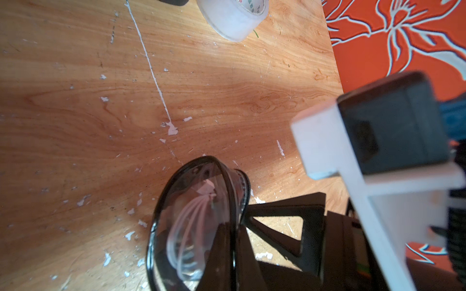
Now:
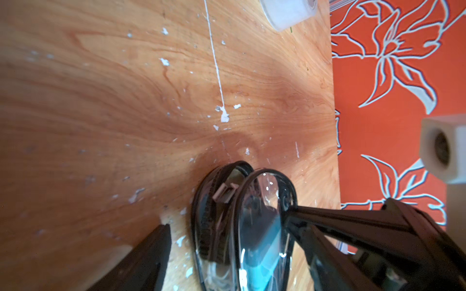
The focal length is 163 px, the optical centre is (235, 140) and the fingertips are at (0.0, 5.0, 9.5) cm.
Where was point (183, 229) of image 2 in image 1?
[131, 226]
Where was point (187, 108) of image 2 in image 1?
[129, 130]
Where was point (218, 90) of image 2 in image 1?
[163, 109]
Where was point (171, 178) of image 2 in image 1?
[116, 185]
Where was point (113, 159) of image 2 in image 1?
[63, 175]
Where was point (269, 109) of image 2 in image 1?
[232, 114]
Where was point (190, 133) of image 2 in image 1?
[134, 149]
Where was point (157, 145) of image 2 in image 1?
[100, 161]
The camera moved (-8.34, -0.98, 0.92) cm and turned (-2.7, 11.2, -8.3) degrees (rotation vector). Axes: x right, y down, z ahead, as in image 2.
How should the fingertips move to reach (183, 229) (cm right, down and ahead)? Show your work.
Match in image 1: (131, 226)
Lens distortion: small
Without the rotation = (131, 226) rotated by (2.7, -11.2, 8.3) degrees = (69, 210)
Shift in x = 69 − 183 = -114 px
Pixels from centre = 69 − 235 = -166 px
Depth = (focal length × move right − pixels from centre × move ahead) ÷ shift = (163 × (-8.34) − (-166) × 0.92) ÷ (-114) = (-1359.42 − (-152.72)) ÷ (-114) = -1206.7 ÷ (-114) = 10.6 cm
Right of the camera ≈ -3.4 cm
Down from the camera ≈ 5.4 cm
From the fingertips = (right, down, depth) − fingertips = (-3.4, 5.4, 10.6) − (0.0, 5.0, 9.5) = (-3.4, 0.4, 1.1) cm
Would closing now pinch that exact spot? maybe
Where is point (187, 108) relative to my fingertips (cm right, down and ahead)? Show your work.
Match in image 1: (129, 130)
Lens distortion: small
Without the rotation = (129, 130) rotated by (2.7, -11.2, 8.3) degrees = (79, 99)
Shift in x = 79 − 187 = -108 px
Pixels from centre = 79 − 235 = -156 px
Depth = (focal length × move right − pixels from centre × move ahead) ÷ shift = (163 × (-8.34) − (-156) × 0.92) ÷ (-108) = (-1359.42 − (-143.52)) ÷ (-108) = -1215.9 ÷ (-108) = 11.3 cm
Right of the camera = (x − centre x) × depth ÷ focal length = (187 − 235) × 11.3 ÷ 163 = -3.3 cm
Down from the camera = (y − centre y) × depth ÷ focal length = (108 − 140) × 11.3 ÷ 163 = -2.2 cm
From the fingertips = (right, down, depth) − fingertips = (-3.3, -2.2, 11.3) − (0.0, 5.0, 9.5) = (-3.3, -7.2, 1.8) cm
Would closing now pinch that exact spot? no
